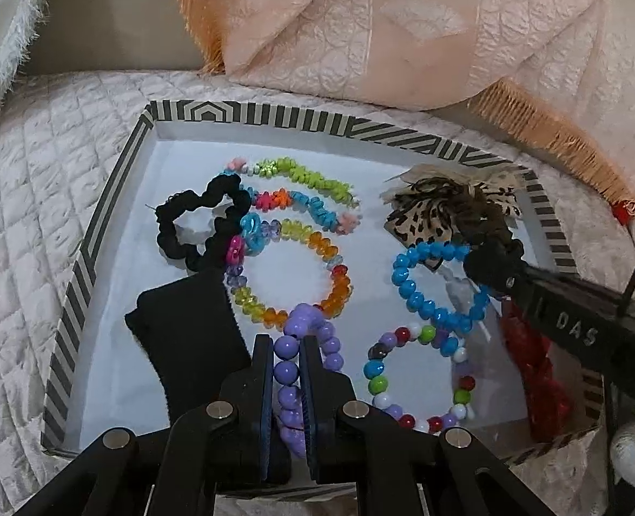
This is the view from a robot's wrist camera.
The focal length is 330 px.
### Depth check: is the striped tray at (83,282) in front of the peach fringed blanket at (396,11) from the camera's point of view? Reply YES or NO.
YES

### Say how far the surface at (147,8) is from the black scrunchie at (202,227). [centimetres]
31.3

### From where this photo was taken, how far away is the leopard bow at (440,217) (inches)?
9.5

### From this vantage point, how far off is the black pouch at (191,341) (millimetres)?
144

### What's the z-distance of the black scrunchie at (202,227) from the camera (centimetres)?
20.7

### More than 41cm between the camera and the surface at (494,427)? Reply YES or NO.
NO

